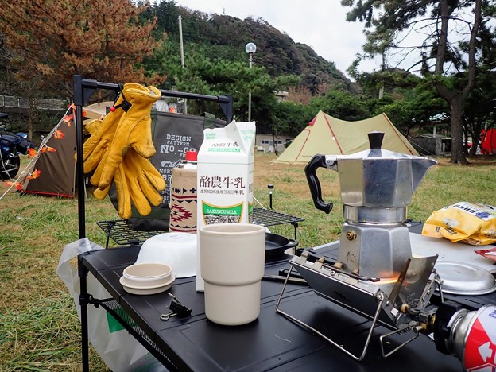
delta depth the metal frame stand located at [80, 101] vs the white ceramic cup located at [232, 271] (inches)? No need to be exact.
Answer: by 16 in
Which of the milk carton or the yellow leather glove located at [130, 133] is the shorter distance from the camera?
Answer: Pretty sure it's the milk carton.
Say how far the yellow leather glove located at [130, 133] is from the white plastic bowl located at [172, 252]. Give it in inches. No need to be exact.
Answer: Looks like 10 in.
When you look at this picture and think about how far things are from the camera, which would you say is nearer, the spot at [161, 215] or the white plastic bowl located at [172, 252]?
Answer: Closer: the white plastic bowl located at [172, 252]
